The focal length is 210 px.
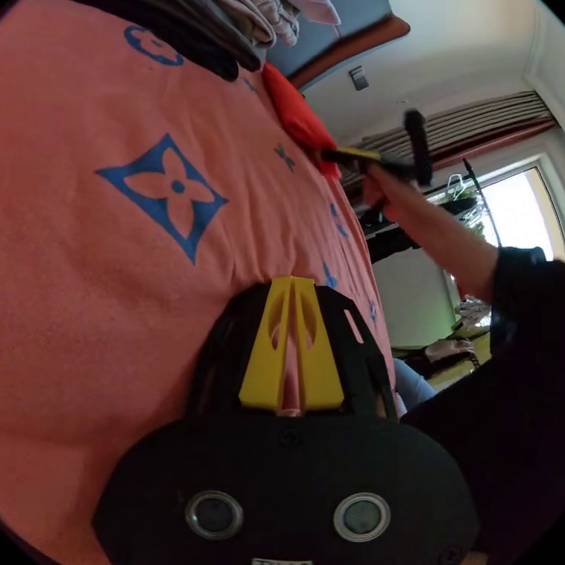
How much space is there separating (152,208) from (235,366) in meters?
0.072

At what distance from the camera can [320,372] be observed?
7.1 centimetres

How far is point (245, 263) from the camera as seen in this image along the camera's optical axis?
0.114 meters

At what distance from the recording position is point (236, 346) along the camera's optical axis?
80 mm

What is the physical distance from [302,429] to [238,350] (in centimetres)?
3.9

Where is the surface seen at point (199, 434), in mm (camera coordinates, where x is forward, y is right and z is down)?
(47, -23, 43)

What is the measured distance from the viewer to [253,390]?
6.6 centimetres

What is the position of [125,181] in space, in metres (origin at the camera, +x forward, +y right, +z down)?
(0.065, -0.064, -0.041)

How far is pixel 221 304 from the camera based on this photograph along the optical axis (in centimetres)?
9.3

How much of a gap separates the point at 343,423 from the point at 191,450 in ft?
0.140

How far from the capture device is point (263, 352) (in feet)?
0.257

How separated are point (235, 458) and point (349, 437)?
0.030 meters

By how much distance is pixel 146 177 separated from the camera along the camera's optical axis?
7.4 centimetres

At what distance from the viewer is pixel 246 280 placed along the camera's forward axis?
11.1 centimetres

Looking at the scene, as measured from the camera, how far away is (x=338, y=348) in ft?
0.259

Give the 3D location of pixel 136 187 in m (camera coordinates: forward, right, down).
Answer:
(0.069, -0.061, -0.039)
